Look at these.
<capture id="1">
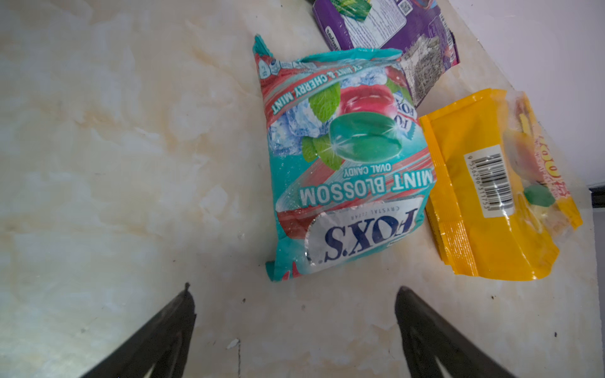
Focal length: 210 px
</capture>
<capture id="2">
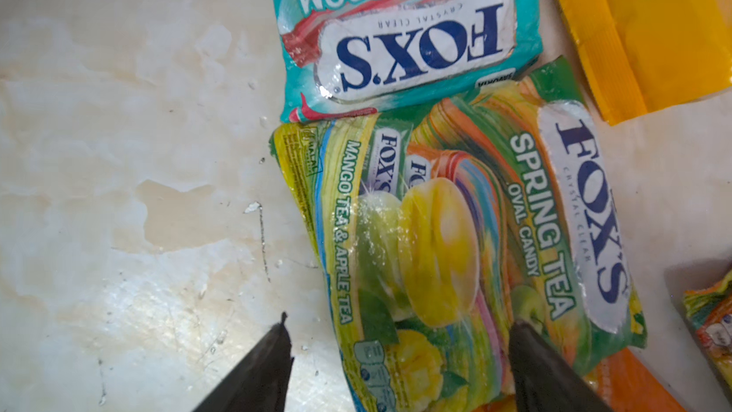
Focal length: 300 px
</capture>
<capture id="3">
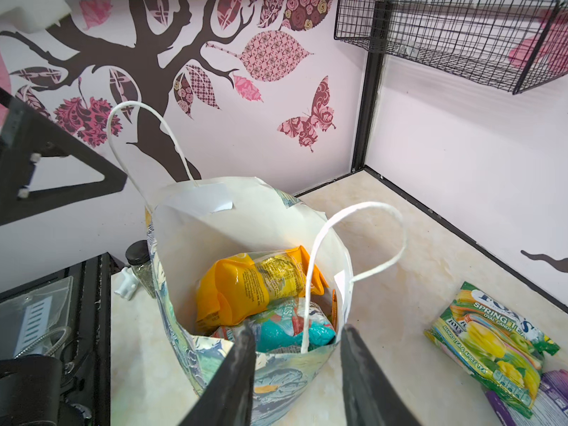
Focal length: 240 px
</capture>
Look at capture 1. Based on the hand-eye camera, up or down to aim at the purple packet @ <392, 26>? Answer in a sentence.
The gripper, to aim squarely at the purple packet @ <392, 26>, must move in the image up.
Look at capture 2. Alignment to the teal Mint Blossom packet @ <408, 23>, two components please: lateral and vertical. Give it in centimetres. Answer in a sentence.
To center the teal Mint Blossom packet @ <408, 23> on the tool axis, the gripper moves 0.6 cm to the right and 8.3 cm up.
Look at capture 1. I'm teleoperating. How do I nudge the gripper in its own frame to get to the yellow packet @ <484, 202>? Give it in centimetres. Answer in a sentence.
Relative to the gripper's fingertips, the yellow packet @ <484, 202> is positioned 14.6 cm to the right, 0.1 cm up and 7.1 cm forward.
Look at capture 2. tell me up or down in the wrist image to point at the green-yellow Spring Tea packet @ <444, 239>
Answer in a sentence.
From the wrist cam's viewpoint, getting the tool on the green-yellow Spring Tea packet @ <444, 239> means going up.
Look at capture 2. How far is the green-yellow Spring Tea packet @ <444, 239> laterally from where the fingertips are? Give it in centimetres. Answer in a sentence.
The lateral offset of the green-yellow Spring Tea packet @ <444, 239> from the gripper fingertips is 1.9 cm to the right.
